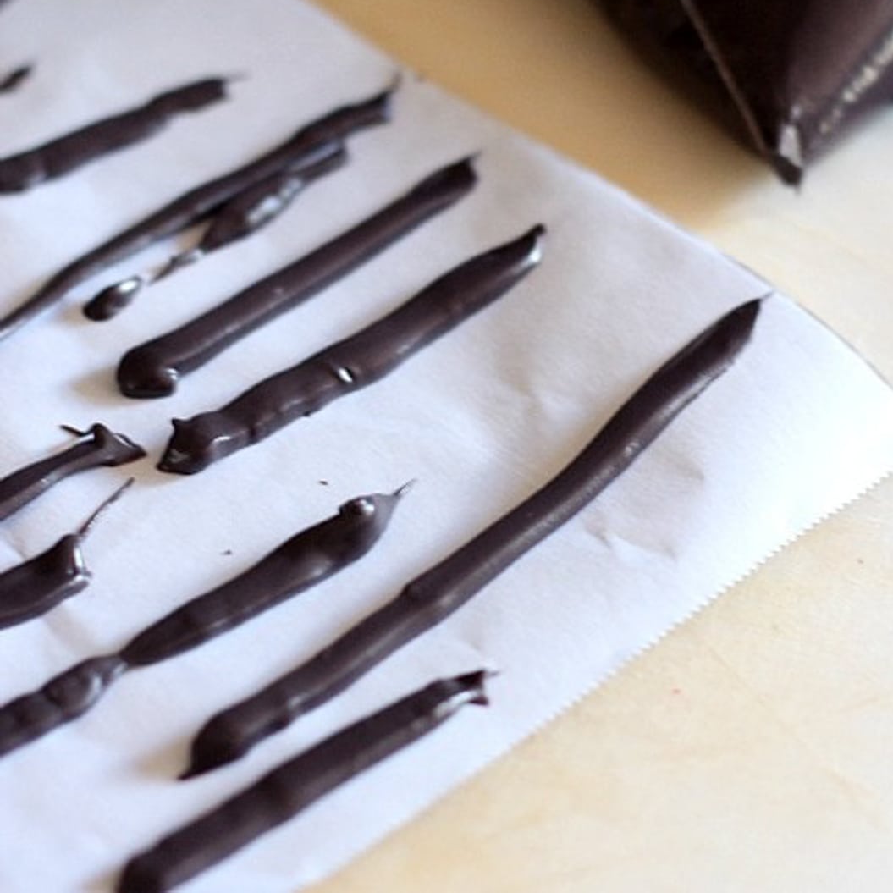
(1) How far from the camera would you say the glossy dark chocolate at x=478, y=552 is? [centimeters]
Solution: ~31.2 centimeters.
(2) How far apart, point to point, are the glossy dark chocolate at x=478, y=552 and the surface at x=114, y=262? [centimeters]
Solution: ~7.9 centimeters.
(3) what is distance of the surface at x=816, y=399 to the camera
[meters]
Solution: ~0.325 meters.
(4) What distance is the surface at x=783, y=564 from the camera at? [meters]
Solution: ~0.318 meters.
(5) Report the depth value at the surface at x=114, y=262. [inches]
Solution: ~13.9 inches.
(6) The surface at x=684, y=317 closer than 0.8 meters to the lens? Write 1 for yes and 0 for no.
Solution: 1
